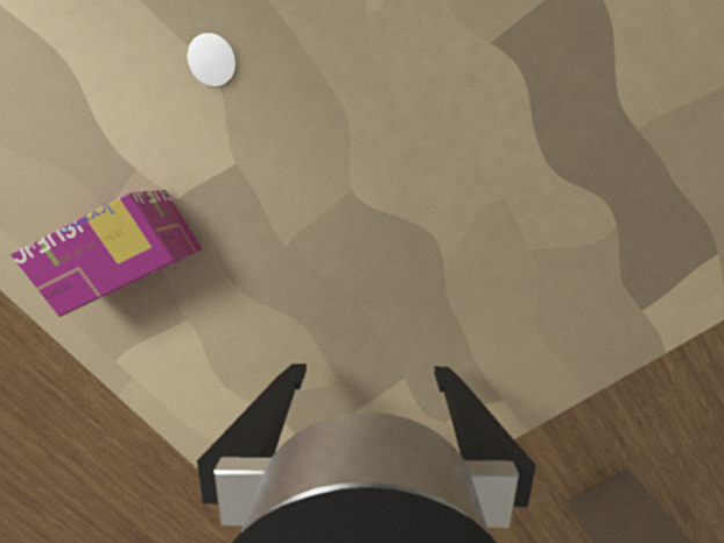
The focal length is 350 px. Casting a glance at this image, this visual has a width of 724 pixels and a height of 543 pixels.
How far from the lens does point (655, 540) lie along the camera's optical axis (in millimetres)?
846

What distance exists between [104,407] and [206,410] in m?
1.071

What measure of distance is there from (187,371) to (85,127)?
135 millimetres

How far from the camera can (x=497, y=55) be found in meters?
0.158

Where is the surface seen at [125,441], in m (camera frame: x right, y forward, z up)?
(-0.690, 1.053, -0.500)

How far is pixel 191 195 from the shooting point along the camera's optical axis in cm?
18.1

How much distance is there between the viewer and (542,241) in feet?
0.589

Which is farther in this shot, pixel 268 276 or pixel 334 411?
pixel 334 411

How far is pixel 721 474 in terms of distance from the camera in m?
1.014

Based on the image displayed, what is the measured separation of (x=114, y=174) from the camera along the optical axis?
180mm

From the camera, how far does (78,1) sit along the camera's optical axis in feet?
0.528

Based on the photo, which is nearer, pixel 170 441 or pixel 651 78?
pixel 651 78

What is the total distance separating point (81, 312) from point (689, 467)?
5.070 feet

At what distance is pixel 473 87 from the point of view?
0.531 feet

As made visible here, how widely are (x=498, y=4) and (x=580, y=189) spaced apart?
0.094m

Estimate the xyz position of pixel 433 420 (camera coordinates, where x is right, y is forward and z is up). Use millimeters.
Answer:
(45, 211, -93)
